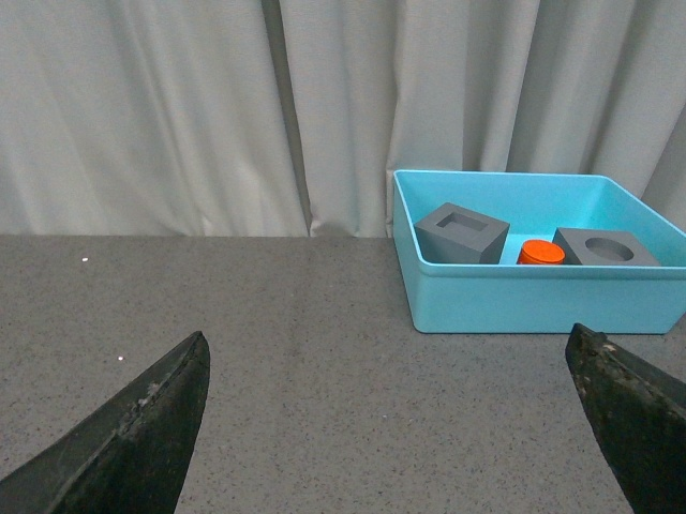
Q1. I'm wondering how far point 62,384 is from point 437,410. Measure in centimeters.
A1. 36.3 centimeters

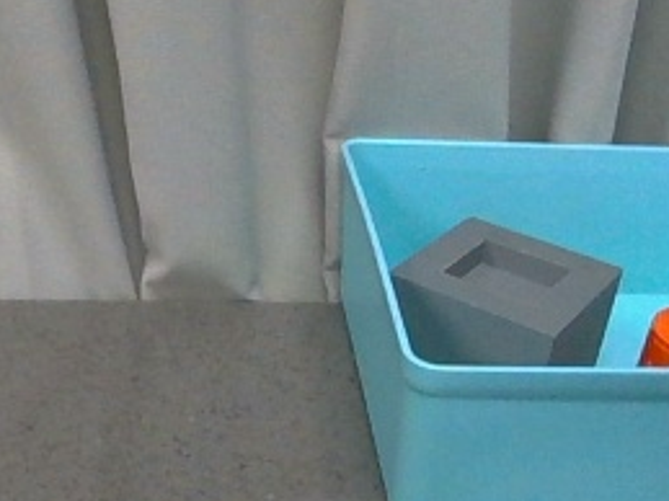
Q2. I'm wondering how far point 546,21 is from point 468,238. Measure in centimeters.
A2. 14.7 centimeters

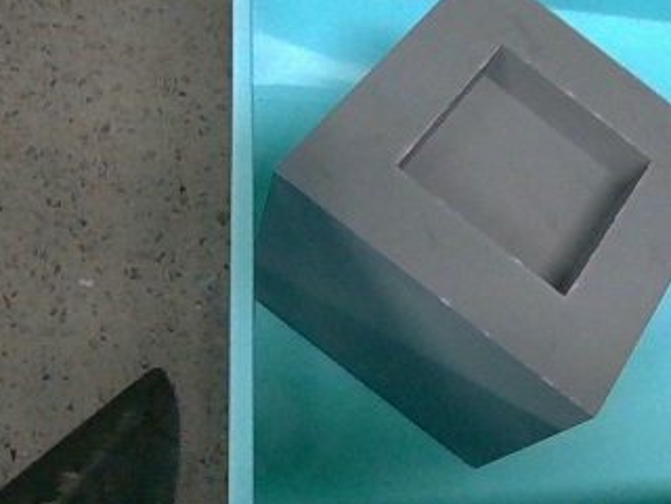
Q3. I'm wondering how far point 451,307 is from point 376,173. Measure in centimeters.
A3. 3.5 centimeters

